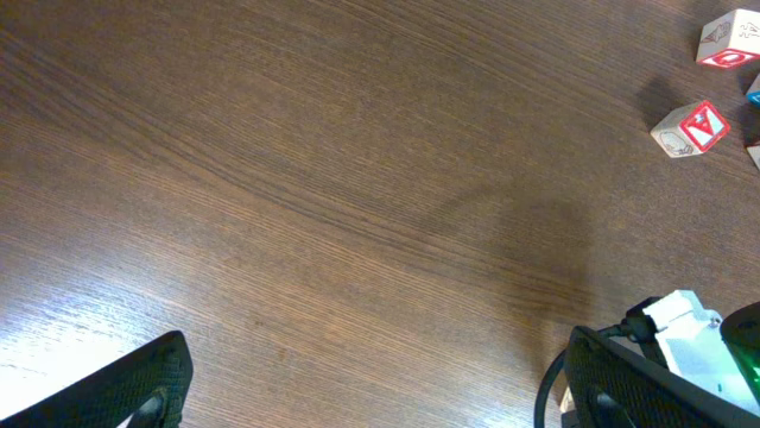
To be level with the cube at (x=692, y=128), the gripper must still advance 22 centimeters.
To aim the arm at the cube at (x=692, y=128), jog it 24 centimeters right and 0 centimeters up.
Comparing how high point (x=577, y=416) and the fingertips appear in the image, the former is lower.
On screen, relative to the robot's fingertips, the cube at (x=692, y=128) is higher.
